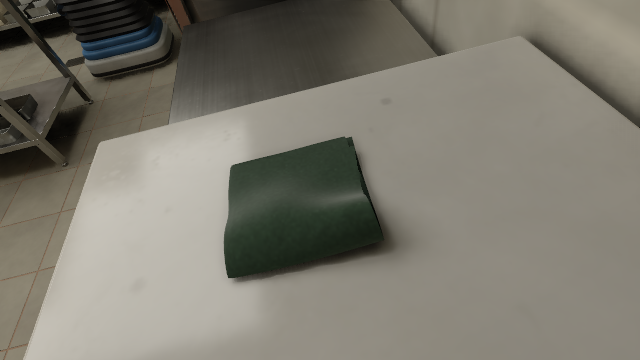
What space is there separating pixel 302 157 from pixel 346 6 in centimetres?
65.7

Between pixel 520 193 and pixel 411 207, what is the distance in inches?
3.54

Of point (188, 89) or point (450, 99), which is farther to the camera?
point (188, 89)

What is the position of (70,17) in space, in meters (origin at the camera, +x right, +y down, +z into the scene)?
(-1.516, -0.987, 2.025)

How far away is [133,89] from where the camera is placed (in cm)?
216.2

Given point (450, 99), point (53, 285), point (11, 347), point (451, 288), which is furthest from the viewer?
point (11, 347)

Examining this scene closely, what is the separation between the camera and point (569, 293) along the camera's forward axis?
0.224 m

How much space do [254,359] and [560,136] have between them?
0.324m

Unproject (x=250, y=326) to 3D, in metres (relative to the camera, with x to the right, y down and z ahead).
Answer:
(-0.051, 0.107, 0.243)

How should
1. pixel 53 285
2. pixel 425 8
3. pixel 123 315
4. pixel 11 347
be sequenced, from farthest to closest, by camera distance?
pixel 11 347 → pixel 425 8 → pixel 53 285 → pixel 123 315

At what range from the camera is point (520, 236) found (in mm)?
254

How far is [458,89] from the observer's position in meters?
0.373

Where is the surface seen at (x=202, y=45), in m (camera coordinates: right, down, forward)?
(-0.290, -0.332, 0.823)

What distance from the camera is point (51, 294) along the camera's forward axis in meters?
0.286

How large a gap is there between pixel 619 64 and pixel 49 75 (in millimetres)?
3225

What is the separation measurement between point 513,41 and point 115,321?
51.4 cm

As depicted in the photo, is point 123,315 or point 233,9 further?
point 233,9

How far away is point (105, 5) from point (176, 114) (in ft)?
6.328

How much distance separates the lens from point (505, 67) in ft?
1.263

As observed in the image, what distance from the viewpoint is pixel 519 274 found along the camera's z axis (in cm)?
23.7

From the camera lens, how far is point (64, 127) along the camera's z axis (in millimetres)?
2003

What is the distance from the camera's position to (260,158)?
347 millimetres
